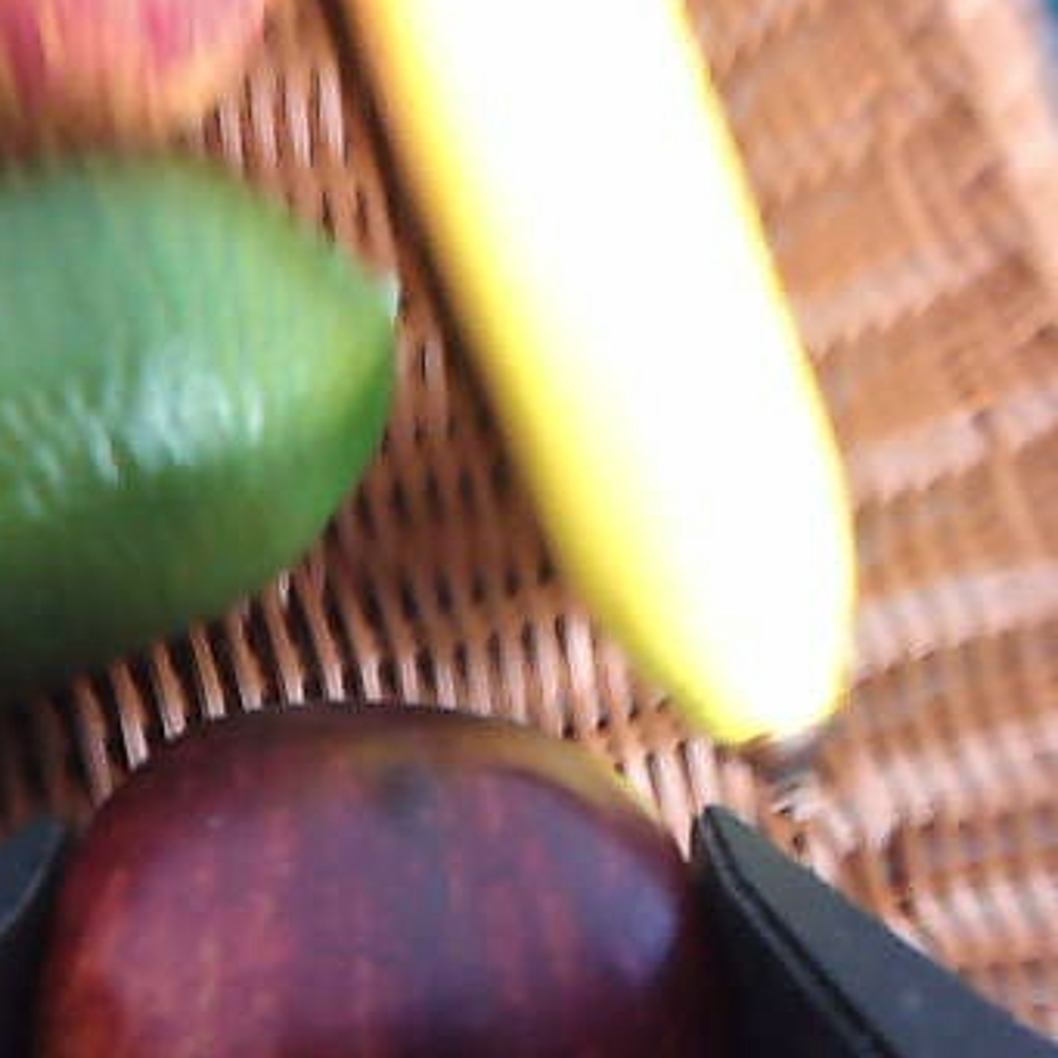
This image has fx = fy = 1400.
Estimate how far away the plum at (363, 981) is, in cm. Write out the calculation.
Physical span: about 4.9 cm
Endpoints: (44, 981), (721, 981)
Span in the image = 721 - 44 = 677 px
Distance = focal length * physical span / span in the image = 1400 * 4.9 / 677 = 10.1 cm
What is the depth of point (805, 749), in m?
0.168
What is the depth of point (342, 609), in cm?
19.5
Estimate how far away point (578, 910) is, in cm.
9.9
